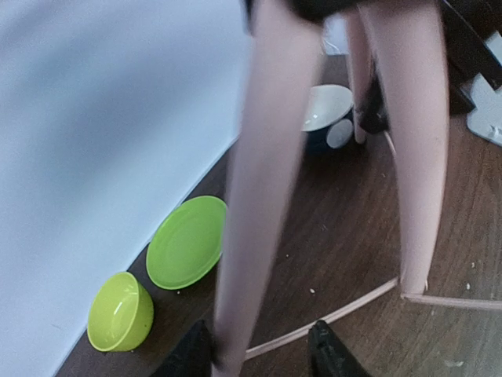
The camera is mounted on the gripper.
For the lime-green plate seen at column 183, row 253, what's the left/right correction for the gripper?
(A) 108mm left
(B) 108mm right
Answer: A
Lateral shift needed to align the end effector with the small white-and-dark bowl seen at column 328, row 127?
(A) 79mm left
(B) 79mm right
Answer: B
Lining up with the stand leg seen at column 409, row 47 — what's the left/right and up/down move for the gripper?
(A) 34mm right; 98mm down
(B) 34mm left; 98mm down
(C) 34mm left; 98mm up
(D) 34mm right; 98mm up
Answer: D
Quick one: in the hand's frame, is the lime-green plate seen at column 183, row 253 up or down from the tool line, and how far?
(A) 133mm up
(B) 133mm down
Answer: B
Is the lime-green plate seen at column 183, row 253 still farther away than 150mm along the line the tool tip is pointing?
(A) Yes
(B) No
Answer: A
